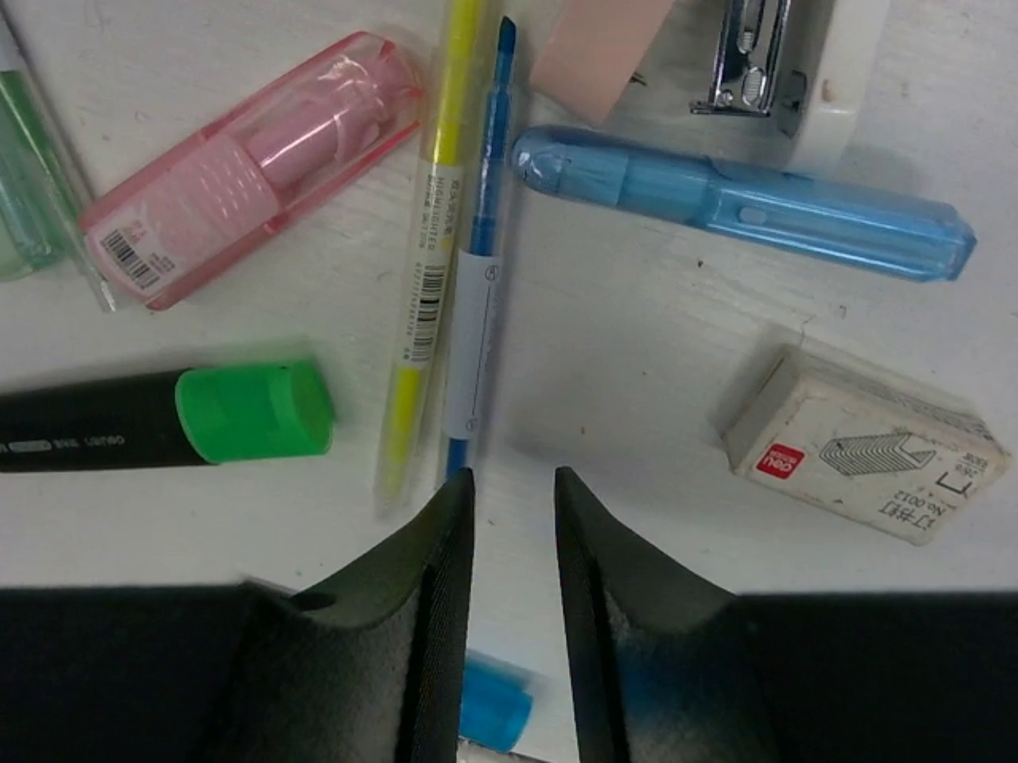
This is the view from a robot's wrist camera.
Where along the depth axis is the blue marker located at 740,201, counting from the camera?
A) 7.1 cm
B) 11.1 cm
B
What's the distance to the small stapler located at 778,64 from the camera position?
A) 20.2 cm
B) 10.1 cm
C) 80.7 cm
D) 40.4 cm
B
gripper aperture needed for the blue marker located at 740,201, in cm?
1.3 cm
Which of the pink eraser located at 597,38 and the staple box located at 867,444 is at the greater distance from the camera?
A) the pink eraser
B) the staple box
B
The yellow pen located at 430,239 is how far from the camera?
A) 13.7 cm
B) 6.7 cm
A
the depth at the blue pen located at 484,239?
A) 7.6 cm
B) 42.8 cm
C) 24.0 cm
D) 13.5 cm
D
